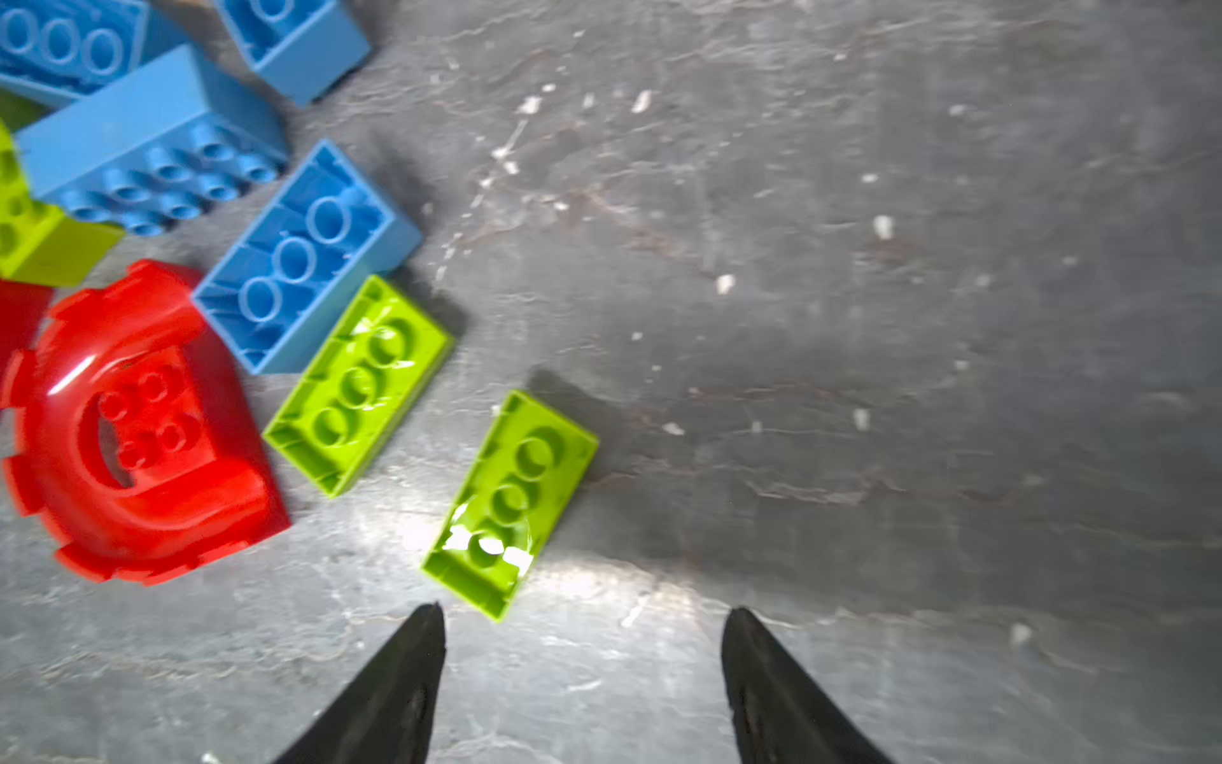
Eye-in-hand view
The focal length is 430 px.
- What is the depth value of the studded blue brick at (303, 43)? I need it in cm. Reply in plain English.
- It's roughly 13.0 centimetres from the lens.
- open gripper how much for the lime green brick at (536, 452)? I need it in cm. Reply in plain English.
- 3.1 centimetres
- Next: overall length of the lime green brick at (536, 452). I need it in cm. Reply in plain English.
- About 6.4 centimetres.
